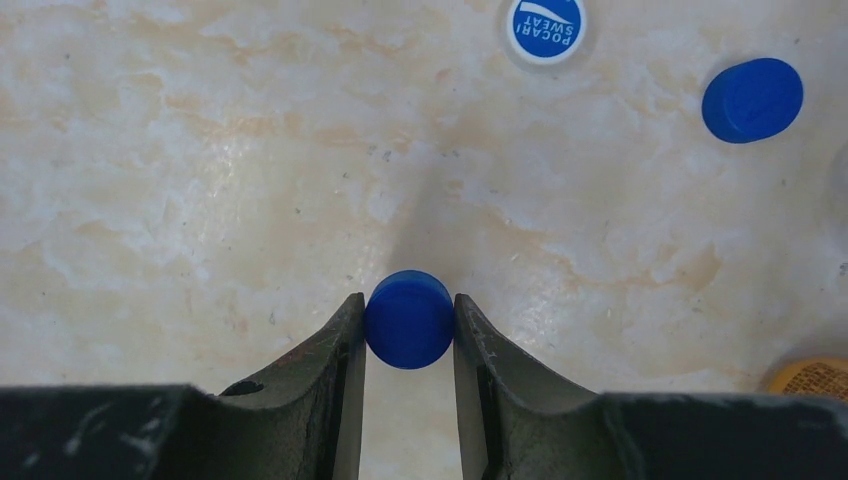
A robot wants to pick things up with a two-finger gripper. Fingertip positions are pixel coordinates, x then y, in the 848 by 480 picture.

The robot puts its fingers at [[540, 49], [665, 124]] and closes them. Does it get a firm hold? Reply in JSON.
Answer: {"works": false, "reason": "misses"}

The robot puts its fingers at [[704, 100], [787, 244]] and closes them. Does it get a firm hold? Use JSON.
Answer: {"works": false, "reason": "slips"}

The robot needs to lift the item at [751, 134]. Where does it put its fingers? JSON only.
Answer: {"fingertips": [[734, 35], [758, 168]]}

